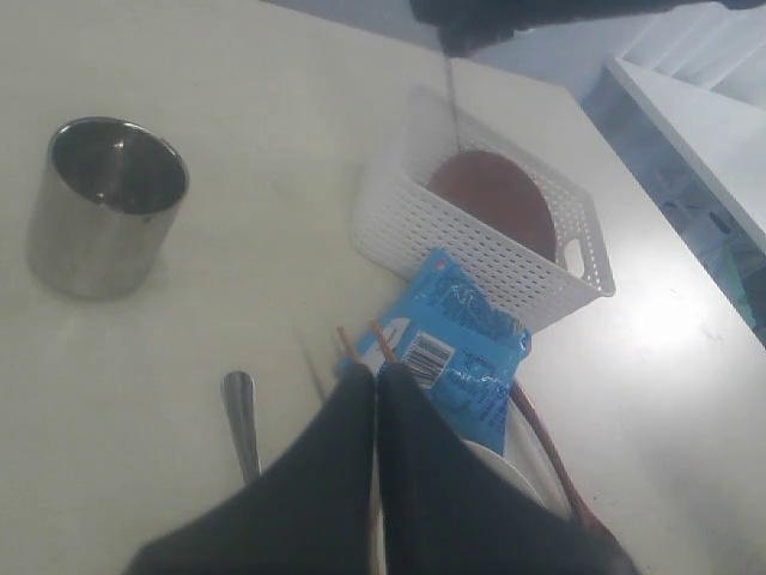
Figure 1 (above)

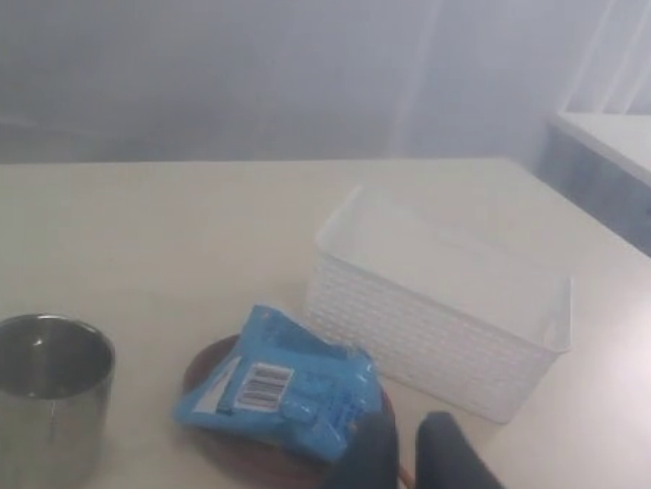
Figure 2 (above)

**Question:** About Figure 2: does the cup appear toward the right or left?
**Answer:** Left.

